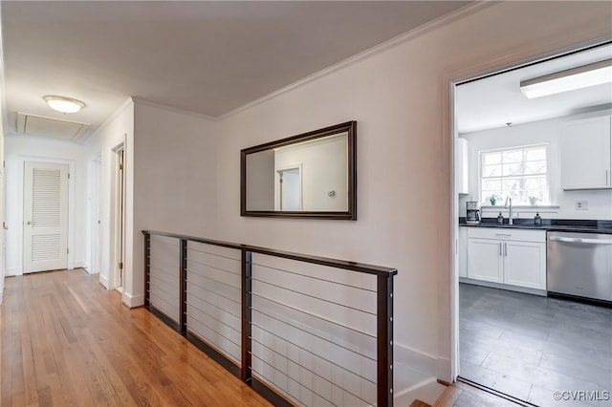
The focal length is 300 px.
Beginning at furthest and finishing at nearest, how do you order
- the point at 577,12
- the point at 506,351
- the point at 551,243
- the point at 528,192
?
1. the point at 528,192
2. the point at 551,243
3. the point at 506,351
4. the point at 577,12

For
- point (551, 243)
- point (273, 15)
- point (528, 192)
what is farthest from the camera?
point (528, 192)

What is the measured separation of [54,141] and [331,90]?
18.0ft

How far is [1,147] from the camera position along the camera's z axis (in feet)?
11.9

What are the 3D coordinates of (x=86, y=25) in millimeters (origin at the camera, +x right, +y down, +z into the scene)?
(-1529, -1242, 2074)

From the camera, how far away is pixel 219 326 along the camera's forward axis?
3.85m

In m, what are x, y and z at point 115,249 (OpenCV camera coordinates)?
(-2.65, 0.64, 4.14)

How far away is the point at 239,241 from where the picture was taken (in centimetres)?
396

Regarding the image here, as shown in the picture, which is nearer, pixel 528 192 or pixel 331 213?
pixel 331 213

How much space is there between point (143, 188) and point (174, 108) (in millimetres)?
1112

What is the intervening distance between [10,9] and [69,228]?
189 inches

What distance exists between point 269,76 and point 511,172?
4.10 m

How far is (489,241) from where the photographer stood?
434 cm

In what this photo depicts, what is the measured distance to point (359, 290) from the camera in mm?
2498

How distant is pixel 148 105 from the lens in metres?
3.61

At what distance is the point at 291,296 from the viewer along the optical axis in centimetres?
317

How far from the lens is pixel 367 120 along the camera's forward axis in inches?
97.6

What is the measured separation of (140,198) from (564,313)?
4915 millimetres

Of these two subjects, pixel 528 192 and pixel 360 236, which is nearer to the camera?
pixel 360 236

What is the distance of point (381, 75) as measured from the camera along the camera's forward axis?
2.38 meters

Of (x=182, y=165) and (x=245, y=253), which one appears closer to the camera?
(x=245, y=253)

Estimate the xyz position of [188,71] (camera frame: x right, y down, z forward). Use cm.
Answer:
(-110, -125, 281)

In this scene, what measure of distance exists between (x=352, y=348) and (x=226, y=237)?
232cm
